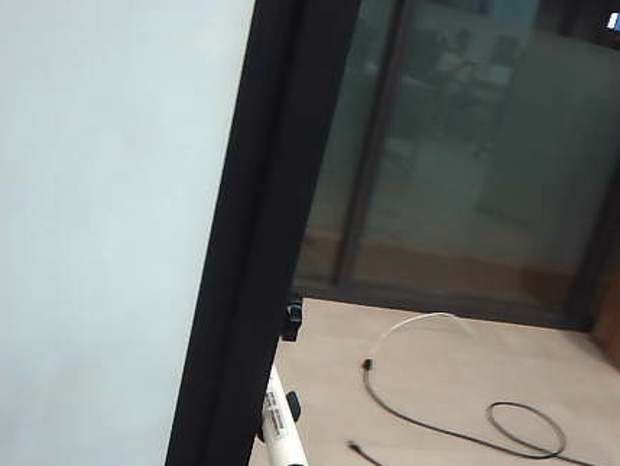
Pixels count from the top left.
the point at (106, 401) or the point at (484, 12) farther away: point at (484, 12)
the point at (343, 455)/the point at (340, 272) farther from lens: point at (340, 272)
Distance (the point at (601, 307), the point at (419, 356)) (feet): 3.2
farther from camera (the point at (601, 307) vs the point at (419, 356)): point at (601, 307)
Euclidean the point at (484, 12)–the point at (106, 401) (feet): 7.5
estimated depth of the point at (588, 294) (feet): 9.0
